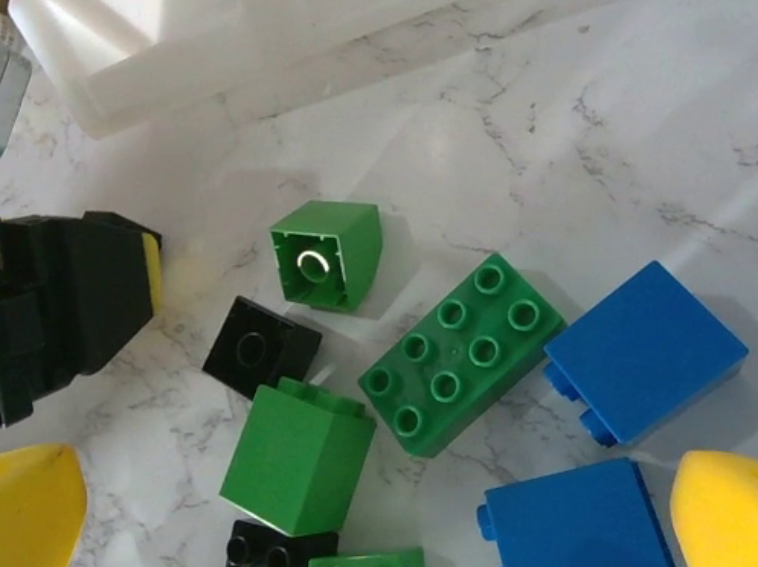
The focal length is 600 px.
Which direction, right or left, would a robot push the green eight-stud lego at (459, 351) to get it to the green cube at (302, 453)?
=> left
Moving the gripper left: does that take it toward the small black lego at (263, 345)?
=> Yes
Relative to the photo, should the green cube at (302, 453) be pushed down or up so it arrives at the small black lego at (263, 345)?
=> up
